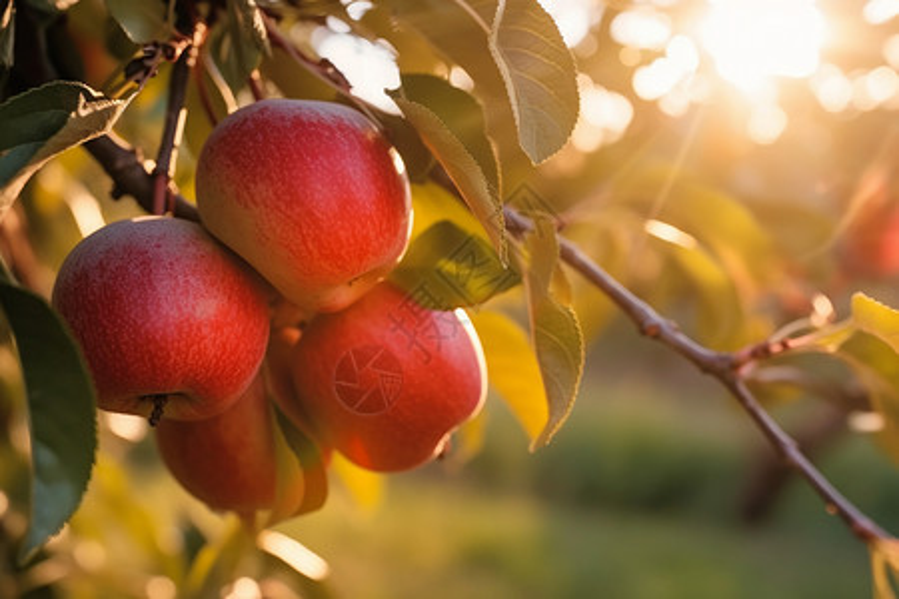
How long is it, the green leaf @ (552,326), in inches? 3.1 inches
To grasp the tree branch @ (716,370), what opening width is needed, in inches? 0.5 inches
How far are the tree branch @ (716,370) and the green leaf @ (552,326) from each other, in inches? 4.5 inches
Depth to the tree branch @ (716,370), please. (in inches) 25.3 inches
